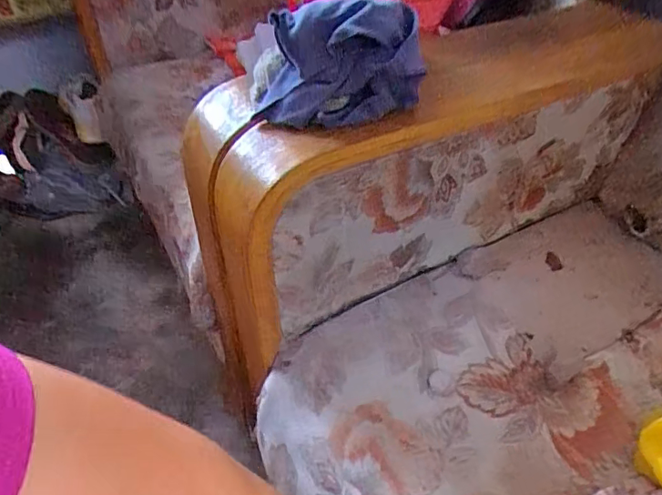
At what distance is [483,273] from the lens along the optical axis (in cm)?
60.2

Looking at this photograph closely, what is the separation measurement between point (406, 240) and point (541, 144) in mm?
184

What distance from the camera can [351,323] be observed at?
55.9 cm

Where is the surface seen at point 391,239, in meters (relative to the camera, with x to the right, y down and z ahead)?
(0.061, -0.008, 0.530)

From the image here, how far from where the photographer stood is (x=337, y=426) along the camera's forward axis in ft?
1.638

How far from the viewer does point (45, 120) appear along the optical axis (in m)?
1.204

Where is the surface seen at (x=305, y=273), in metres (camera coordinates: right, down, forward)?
(-0.024, 0.025, 0.499)

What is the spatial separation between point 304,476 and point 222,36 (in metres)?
0.855

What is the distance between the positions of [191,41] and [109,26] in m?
0.155

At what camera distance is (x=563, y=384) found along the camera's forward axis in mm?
543

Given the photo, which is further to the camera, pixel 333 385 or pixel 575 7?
pixel 575 7

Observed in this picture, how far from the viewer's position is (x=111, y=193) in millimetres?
1198

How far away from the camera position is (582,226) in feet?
2.192

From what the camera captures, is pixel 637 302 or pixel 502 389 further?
pixel 637 302

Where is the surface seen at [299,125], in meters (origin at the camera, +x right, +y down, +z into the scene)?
(-0.027, -0.104, 0.445)

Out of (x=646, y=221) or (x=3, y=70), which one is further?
(x=3, y=70)

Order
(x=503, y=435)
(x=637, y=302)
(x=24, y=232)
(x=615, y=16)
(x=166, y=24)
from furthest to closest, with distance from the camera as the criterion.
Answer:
(x=24, y=232) → (x=166, y=24) → (x=615, y=16) → (x=637, y=302) → (x=503, y=435)

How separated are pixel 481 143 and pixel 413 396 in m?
0.261

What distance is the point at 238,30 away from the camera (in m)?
0.956

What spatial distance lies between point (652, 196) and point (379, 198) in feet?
1.279

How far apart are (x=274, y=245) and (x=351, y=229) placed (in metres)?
0.082

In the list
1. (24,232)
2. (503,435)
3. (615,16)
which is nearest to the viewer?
(503,435)

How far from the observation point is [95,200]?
1189 mm
